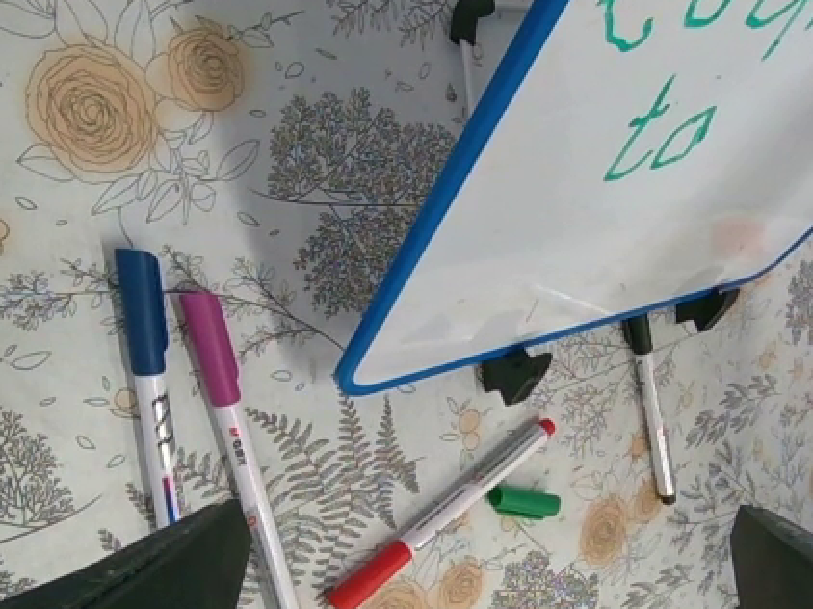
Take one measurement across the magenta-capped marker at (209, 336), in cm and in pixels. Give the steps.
Real size ≈ 4.2 cm
Edge pixels: (197, 291), (230, 406)
Size in the image = sqrt((230 - 197)^2 + (406 - 291)^2) = 120 px
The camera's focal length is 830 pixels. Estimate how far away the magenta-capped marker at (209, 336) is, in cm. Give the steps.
Distance = focal length * real size / size in the image = 830 * 4.2 / 120 = 29.1 cm
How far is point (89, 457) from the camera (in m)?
0.277
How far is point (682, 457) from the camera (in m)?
0.512
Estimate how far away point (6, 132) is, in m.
0.244
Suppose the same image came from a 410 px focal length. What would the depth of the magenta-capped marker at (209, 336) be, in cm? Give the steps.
Distance = focal length * real size / size in the image = 410 * 4.2 / 120 = 14.3 cm
